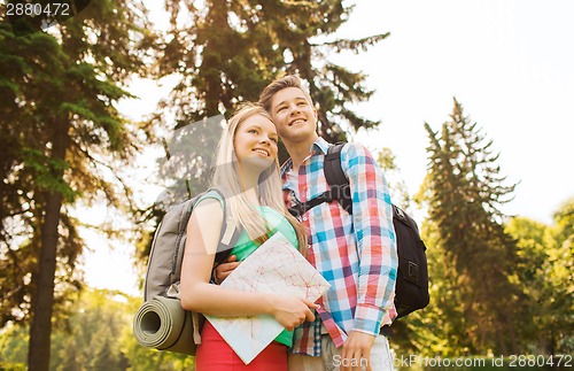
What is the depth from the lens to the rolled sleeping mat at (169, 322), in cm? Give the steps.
Edges: (133, 335), (198, 335)
Actual size across the line of sight ≈ 25.8 cm
Apparent size = 198 - 133 = 65 px
Focal length ≈ 520 px
Distance from the camera = focal length · actual size / apparent size = 520 · 25.8 / 65 = 206.4 cm
